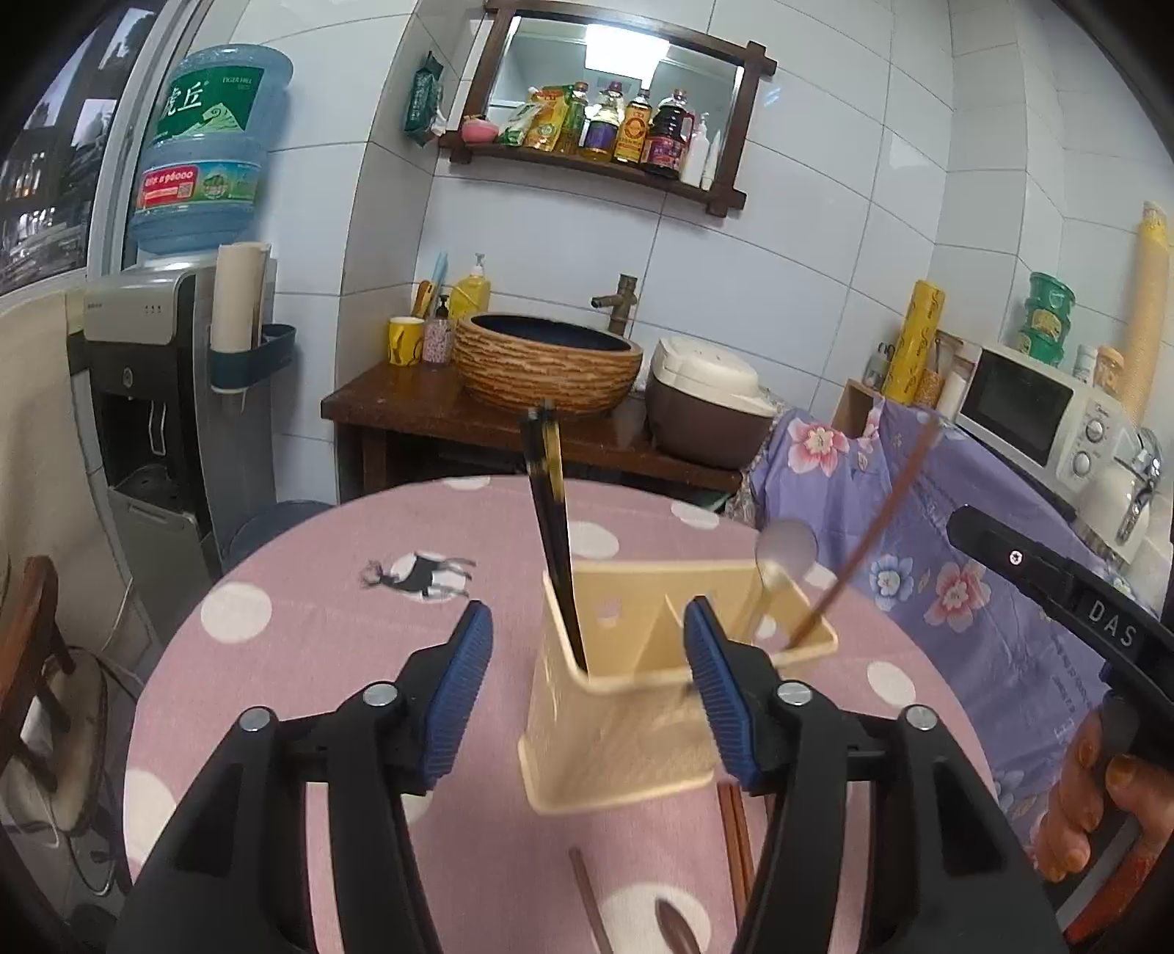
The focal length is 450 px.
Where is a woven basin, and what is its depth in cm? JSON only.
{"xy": [515, 362], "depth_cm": 73.3}
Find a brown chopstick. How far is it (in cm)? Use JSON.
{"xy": [577, 856], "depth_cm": 20.2}
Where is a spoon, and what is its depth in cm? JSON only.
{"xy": [789, 548], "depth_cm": 23.0}
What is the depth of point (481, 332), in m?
0.734
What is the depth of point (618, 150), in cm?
82.4
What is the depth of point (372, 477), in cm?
80.3
